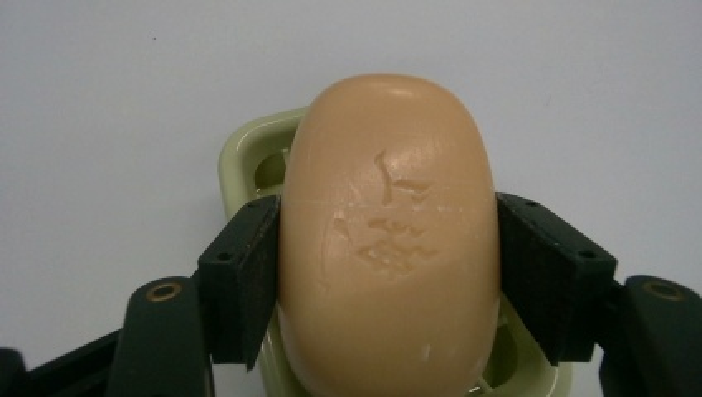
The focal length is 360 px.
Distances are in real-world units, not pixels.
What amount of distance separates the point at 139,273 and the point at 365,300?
110 millimetres

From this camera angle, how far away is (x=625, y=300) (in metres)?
0.063

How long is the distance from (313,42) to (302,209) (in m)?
0.147

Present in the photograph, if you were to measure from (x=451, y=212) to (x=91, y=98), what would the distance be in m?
0.190

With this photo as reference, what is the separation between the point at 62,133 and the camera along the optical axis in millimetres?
170

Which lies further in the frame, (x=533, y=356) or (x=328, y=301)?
(x=533, y=356)

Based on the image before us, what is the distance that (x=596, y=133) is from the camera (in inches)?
6.79

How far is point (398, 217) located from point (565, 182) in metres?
0.120

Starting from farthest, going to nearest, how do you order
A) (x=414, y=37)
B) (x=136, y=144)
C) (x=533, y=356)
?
(x=414, y=37)
(x=136, y=144)
(x=533, y=356)

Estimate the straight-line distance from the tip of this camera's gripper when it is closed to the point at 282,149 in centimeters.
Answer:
5.3

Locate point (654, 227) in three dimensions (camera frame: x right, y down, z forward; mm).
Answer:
(129, 12, 152)

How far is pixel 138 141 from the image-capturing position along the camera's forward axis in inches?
6.61

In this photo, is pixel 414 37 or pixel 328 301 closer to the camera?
pixel 328 301

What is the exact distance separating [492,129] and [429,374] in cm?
13.3

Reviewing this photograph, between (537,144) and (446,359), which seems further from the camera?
(537,144)

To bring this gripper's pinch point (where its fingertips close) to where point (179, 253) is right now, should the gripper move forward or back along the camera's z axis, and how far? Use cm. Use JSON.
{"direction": "forward", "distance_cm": 3.1}

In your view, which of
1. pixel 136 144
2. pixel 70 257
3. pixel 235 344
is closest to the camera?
pixel 235 344

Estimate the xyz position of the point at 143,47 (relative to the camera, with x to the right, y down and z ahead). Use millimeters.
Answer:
(-114, -83, 195)

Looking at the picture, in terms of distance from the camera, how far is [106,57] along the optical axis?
0.192 meters

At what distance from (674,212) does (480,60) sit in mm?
114

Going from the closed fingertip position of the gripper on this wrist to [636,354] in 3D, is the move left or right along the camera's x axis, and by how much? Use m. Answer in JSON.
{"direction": "right", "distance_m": 0.035}

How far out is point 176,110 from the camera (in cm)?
17.6

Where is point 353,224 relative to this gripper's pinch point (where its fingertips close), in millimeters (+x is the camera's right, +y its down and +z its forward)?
(-9, -2, -36)

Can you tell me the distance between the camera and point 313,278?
75 millimetres

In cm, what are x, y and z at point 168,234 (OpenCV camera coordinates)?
(-7.6, 1.5, 14.8)

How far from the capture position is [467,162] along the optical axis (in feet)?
0.277

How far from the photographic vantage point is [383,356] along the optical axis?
71 mm
